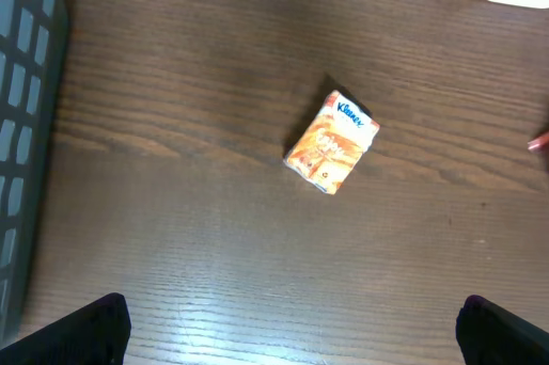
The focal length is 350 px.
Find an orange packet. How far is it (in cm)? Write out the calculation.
Pixel: (332, 145)
Edge pixels: (306, 180), (358, 108)
Span in the image = √((358 − 306)² + (180 − 108)²) = 89 px
True span ≈ 7.4 cm
Distance = focal length × true span / span in the image = 350 × 7.4 / 89 = 29.1 cm
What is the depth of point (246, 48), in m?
0.31
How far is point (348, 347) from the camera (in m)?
0.32
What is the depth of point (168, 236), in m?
0.30
